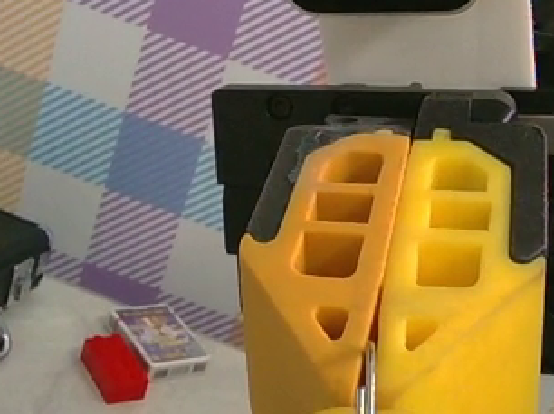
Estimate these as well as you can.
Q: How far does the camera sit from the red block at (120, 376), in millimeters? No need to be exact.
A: Approximately 564 mm.
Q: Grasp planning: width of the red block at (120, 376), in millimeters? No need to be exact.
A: Probably around 37 mm.
